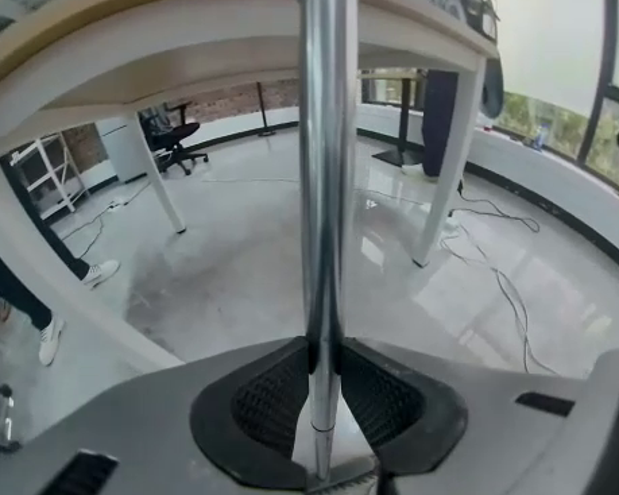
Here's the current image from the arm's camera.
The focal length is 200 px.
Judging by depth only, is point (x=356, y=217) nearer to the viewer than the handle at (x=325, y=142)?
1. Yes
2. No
2

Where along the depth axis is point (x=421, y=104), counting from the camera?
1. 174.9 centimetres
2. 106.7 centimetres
1

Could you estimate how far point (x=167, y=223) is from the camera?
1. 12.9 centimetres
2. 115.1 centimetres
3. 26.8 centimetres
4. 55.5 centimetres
2

